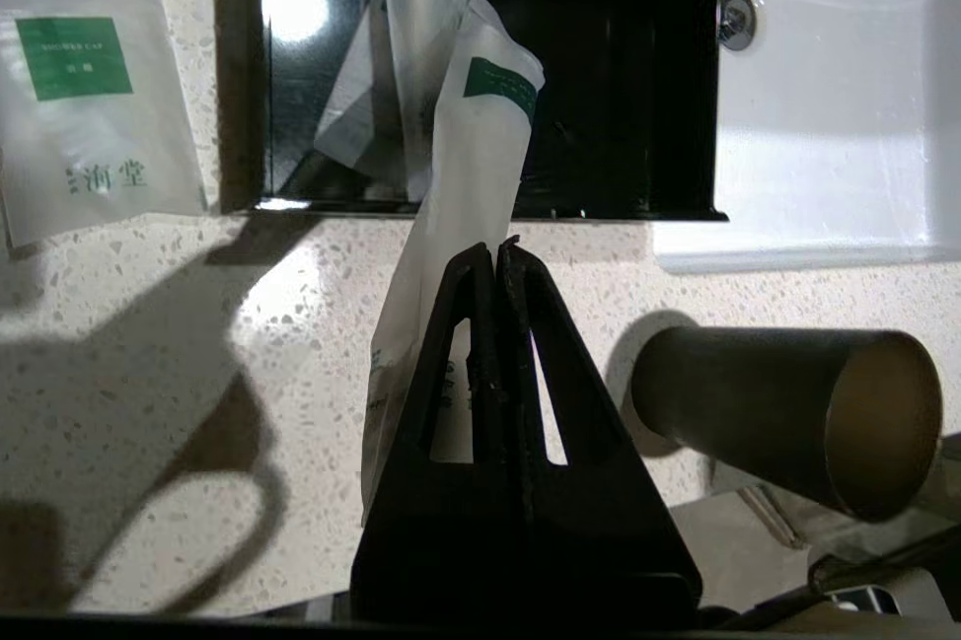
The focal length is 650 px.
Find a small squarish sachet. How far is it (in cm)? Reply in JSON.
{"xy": [71, 92], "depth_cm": 21.3}
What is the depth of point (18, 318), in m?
0.22
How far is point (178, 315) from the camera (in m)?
0.25
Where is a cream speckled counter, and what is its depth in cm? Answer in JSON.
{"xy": [135, 399], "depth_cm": 24.1}
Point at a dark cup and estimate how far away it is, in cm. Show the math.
Pixel: (786, 412)
Edges: (757, 479), (817, 329)
Apparent span = √((817 - 757)² + (479 - 329)²) = 162 px
Actual span ≈ 7.0 cm
Distance from the camera = focal length · actual span / apparent span = 650 · 7.0 / 162 = 28.1 cm
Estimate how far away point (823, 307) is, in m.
0.41
